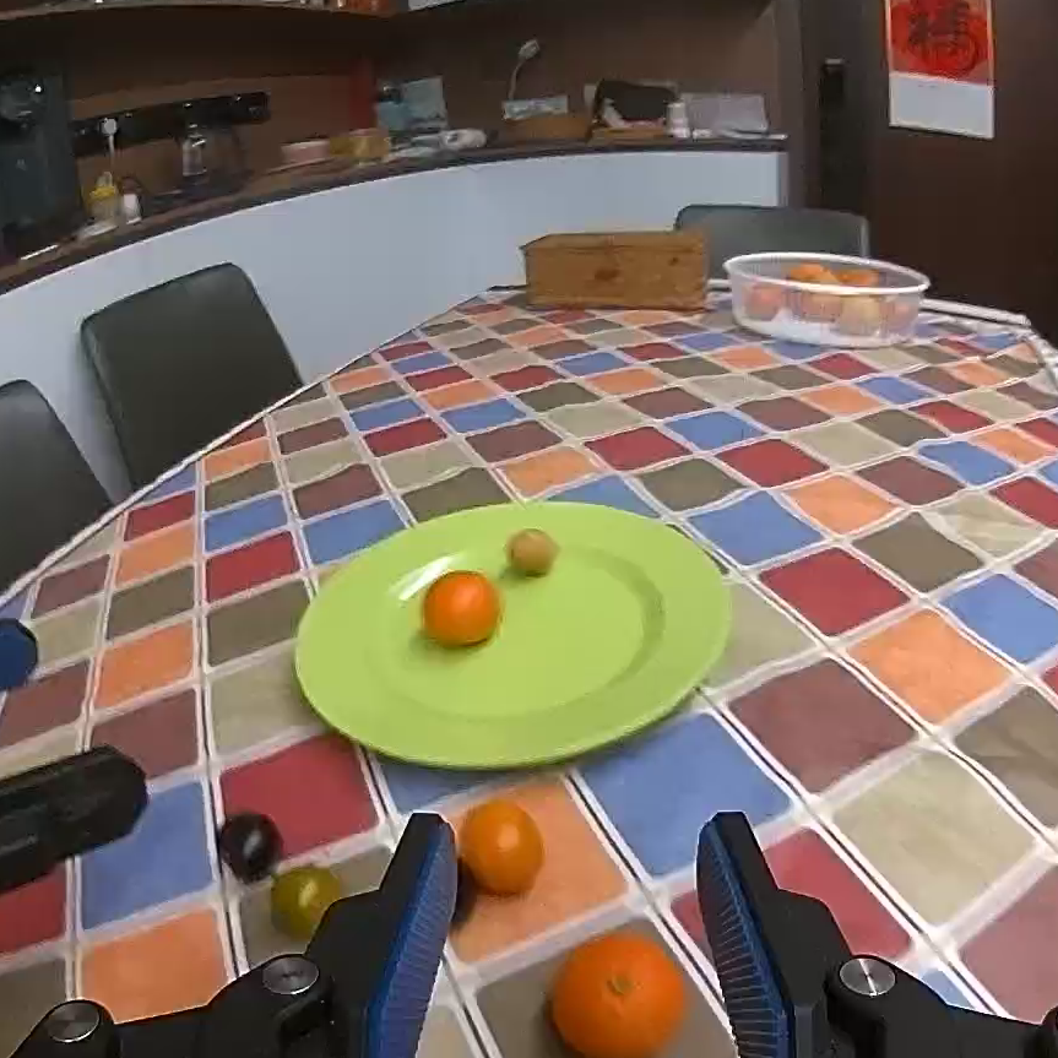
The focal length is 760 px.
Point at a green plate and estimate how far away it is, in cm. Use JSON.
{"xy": [640, 706], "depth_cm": 31.3}
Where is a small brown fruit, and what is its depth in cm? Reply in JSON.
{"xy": [530, 552], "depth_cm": 41.2}
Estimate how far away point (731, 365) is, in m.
0.741
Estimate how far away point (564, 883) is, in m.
0.266
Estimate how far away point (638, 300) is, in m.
0.966
